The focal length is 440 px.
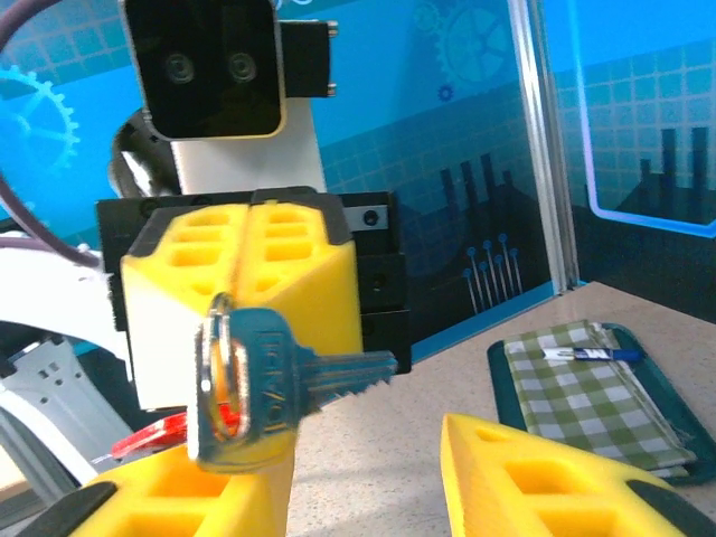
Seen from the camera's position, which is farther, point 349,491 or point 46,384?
point 349,491

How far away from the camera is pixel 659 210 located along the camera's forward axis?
2.229 feet

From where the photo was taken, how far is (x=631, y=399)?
562 millimetres

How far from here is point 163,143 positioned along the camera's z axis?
7.90 inches

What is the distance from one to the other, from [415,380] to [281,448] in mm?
698

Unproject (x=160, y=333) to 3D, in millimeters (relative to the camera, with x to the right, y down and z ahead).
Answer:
(-37, 11, 81)

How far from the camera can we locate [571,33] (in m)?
0.708

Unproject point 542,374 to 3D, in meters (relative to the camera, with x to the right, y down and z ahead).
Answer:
(0.274, 0.152, 0.656)

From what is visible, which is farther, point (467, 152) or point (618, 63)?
point (467, 152)

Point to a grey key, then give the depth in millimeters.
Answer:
[280,378], 71 millimeters

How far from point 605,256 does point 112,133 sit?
858 mm

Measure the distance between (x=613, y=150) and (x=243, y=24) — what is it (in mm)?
755

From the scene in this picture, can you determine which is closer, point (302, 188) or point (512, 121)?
point (302, 188)

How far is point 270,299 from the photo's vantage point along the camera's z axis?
0.075 meters

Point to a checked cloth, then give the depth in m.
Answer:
[593,392], 0.594 m

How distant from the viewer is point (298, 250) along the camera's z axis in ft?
0.320

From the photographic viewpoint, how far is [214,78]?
13.5 centimetres

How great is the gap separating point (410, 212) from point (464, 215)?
4.53 inches

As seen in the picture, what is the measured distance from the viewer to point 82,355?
68.0 cm

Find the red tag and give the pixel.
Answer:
(151,434)
